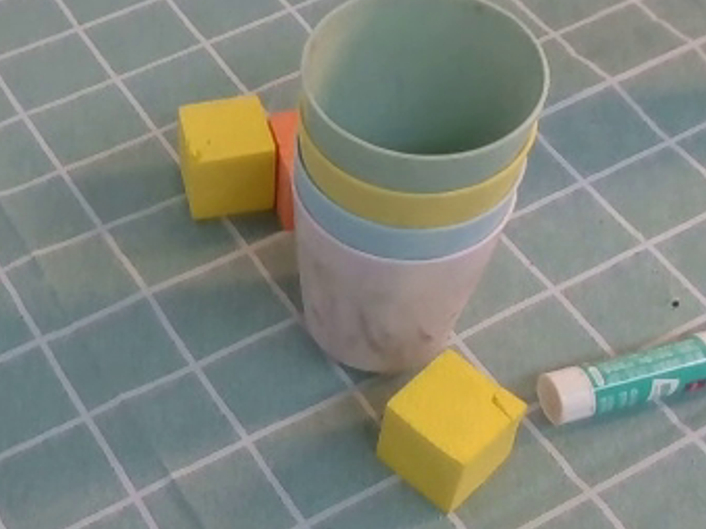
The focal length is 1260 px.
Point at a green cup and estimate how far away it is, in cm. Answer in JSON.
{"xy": [423, 82], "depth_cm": 42.3}
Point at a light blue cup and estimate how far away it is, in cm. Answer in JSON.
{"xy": [382, 240], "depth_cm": 40.0}
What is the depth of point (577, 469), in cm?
45.9
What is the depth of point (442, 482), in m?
0.437
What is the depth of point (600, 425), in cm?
47.0
